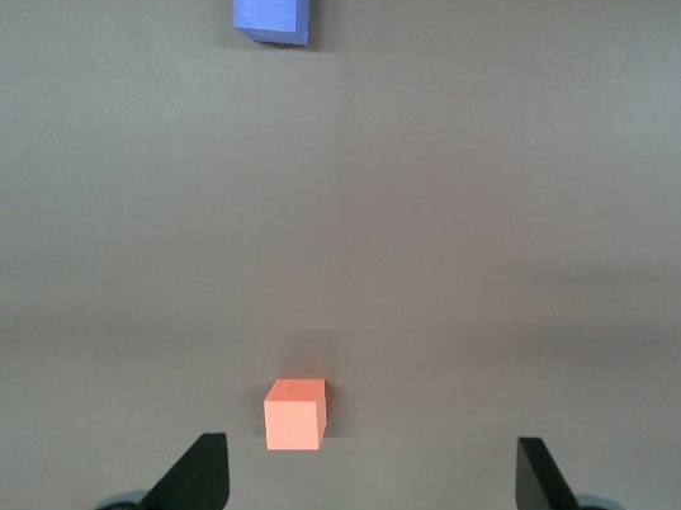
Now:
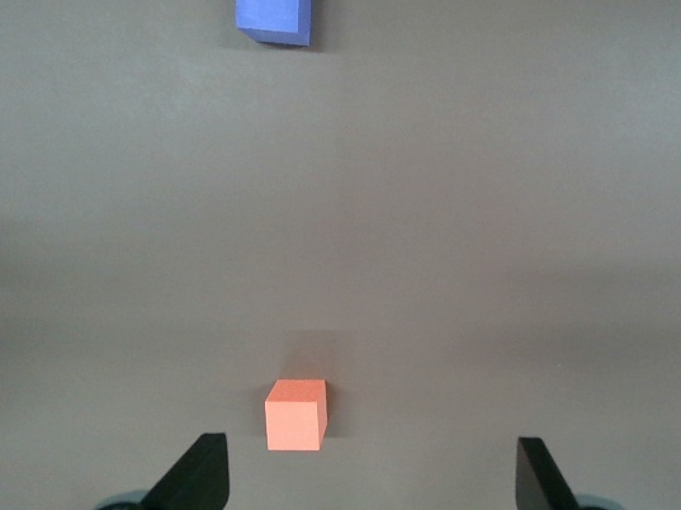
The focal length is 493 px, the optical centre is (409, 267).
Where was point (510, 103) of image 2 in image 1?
[508, 102]
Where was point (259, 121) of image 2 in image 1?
[257, 120]
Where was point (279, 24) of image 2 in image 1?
[277, 24]
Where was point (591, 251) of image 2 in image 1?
[590, 250]
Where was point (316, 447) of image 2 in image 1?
[315, 446]
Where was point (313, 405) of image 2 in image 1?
[313, 404]
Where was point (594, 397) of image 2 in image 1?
[593, 396]
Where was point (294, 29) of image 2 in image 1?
[292, 29]
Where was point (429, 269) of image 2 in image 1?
[428, 268]
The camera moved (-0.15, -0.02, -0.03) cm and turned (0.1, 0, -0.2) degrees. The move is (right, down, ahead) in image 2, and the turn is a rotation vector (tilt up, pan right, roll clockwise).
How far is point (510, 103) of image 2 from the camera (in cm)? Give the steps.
In image 1: (508, 102)
Lens distortion: small
Corrected for the turn = (508, 102) rotated by (-0.1, 0, 0.2) degrees = (509, 103)
Shift in x = 509 - 510 = -1 px, too small to triangulate
Depth by eye ≈ 54.2 cm
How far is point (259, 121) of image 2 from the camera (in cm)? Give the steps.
In image 1: (257, 120)
Lens distortion: small
Corrected for the turn = (257, 120) rotated by (-0.1, 0, 0.2) degrees = (258, 120)
Shift in x = 258 - 259 = -1 px, too small to triangulate
Depth by eye ≈ 54.3 cm
